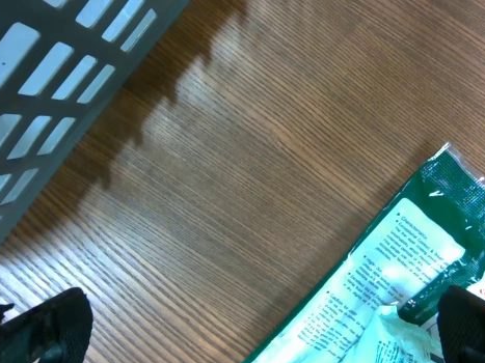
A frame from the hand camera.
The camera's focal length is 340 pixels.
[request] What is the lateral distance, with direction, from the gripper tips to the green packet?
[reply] 121 mm to the right
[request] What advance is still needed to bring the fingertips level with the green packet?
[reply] approx. 113 mm
